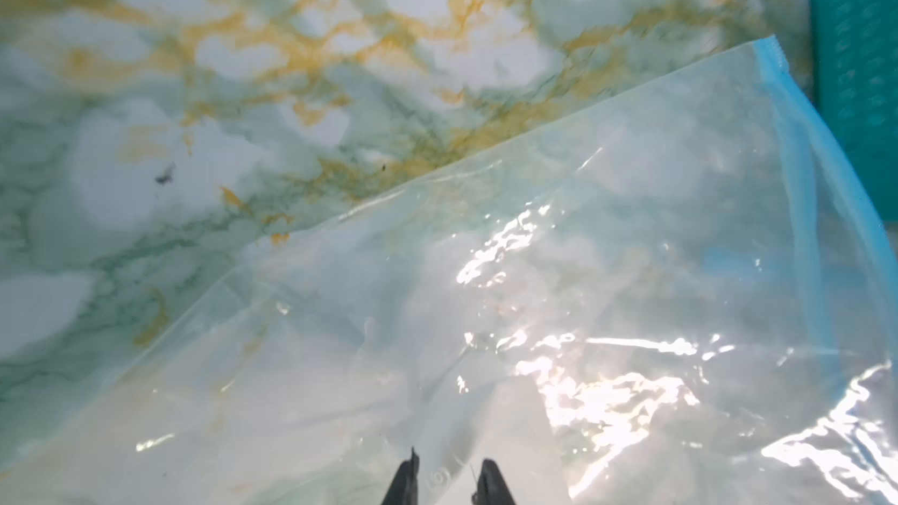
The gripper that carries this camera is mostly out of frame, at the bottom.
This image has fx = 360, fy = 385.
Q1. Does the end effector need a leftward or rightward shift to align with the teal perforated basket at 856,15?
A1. Going by the photo, right.

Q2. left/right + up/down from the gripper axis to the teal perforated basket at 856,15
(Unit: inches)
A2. The gripper should go 10.8 in to the right and 4.9 in up.

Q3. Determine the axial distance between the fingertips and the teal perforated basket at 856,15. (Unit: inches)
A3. Approximately 8.7 in.

